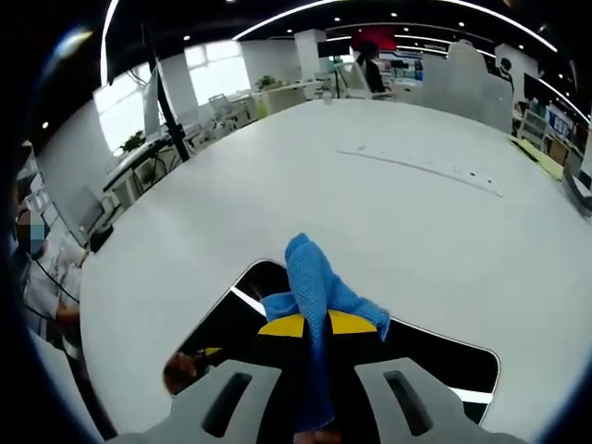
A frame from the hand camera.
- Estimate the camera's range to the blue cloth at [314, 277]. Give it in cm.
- Estimated at 11.7 centimetres.
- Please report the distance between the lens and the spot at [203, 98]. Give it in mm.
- Depth: 3434 millimetres.
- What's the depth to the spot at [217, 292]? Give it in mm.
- About 159 millimetres from the camera.
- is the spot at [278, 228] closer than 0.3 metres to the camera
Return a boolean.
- True
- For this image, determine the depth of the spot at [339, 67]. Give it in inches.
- Depth: 55.0 inches.
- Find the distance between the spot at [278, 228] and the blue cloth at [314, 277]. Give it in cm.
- Best guess: 9.9 centimetres.
